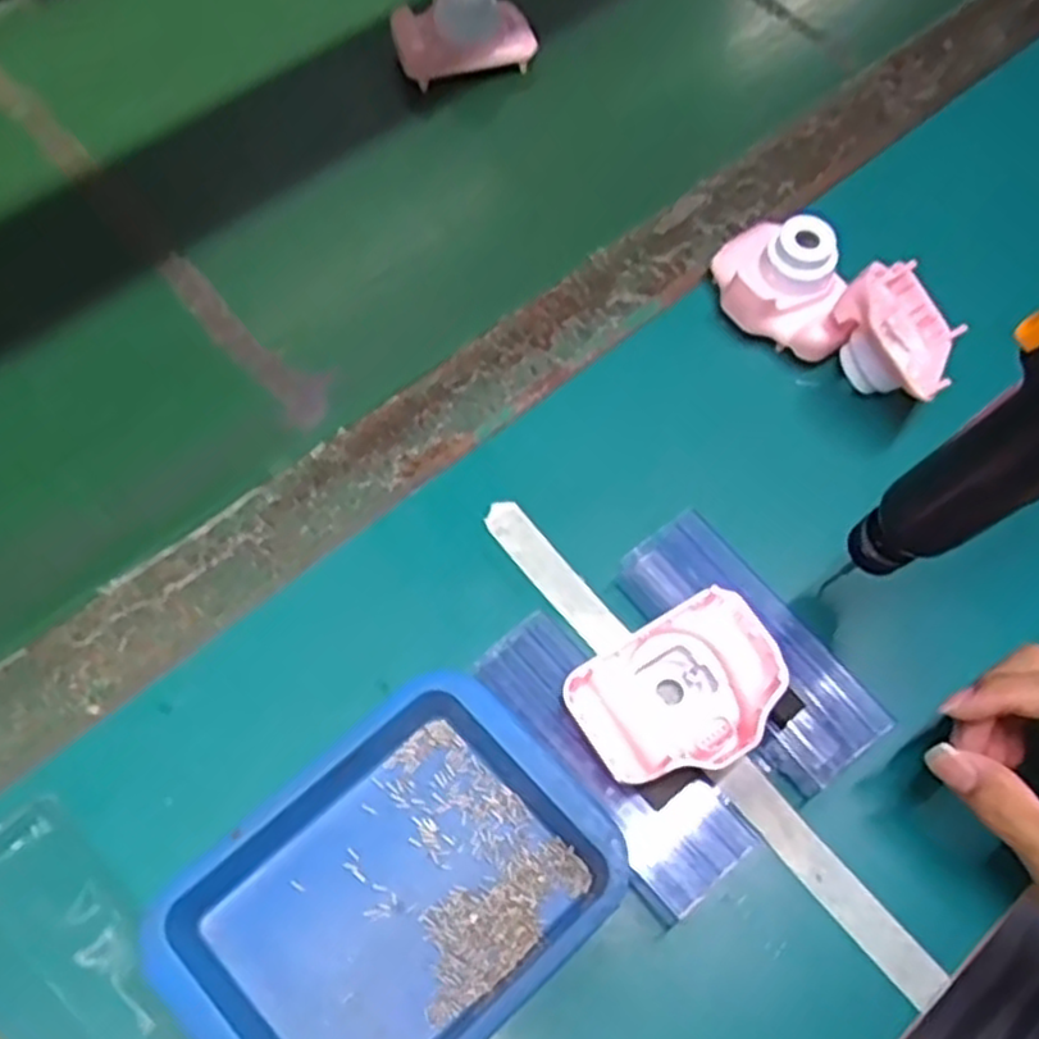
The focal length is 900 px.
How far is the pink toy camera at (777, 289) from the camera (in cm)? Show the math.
Edge pixels: (804, 213), (804, 362)
Actual span ≈ 7.6 cm
Span in pixels = 362 − 213 = 149 px
Depth = focal length × actual span / span in pixels = 900 × 7.6 / 149 = 45.9 cm
